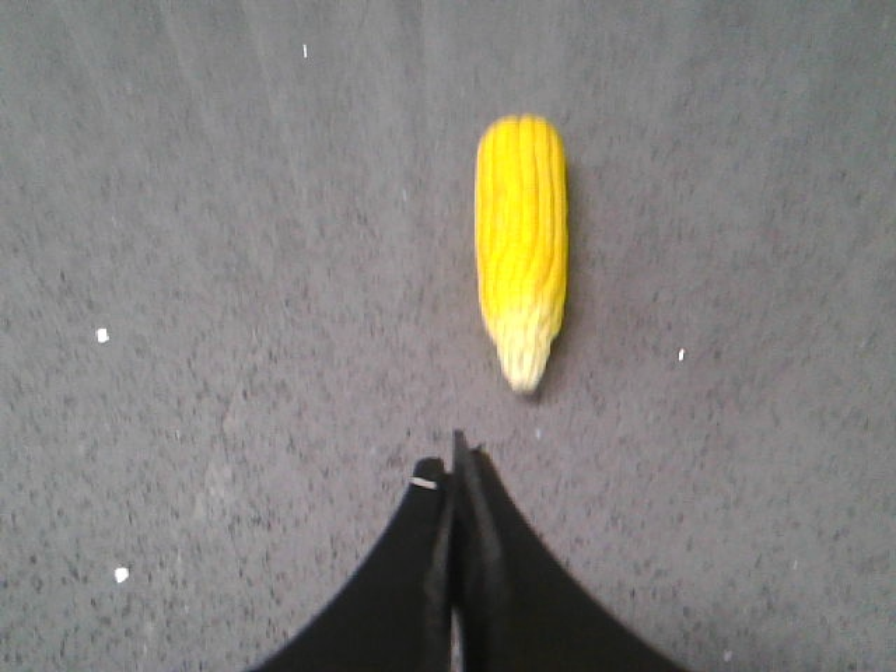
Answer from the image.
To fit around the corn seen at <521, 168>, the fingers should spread 0.045 metres.
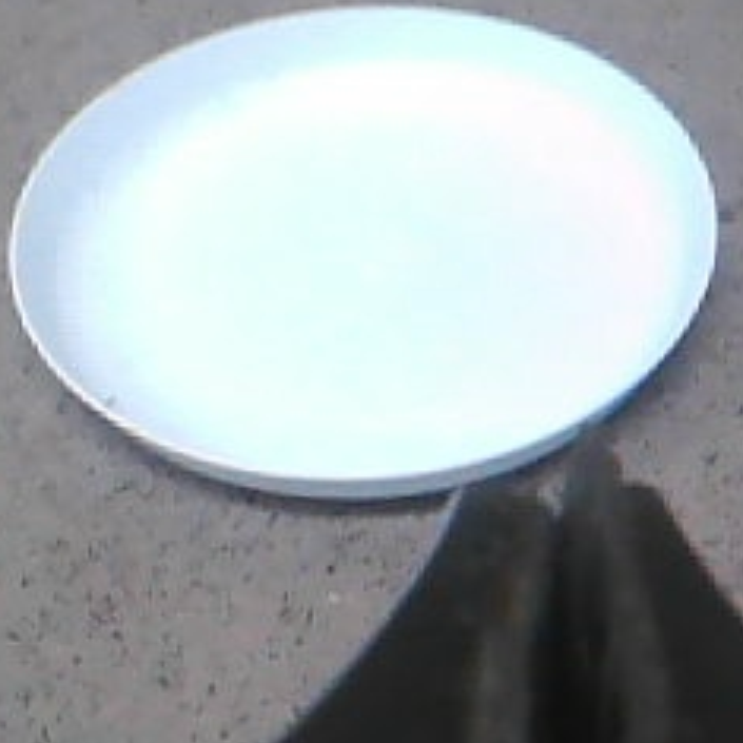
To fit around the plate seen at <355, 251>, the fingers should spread 0.180 metres.
